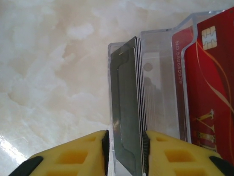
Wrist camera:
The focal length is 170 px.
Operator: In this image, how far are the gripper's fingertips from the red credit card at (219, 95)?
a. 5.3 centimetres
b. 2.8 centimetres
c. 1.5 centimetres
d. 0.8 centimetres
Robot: a. 5.3 centimetres
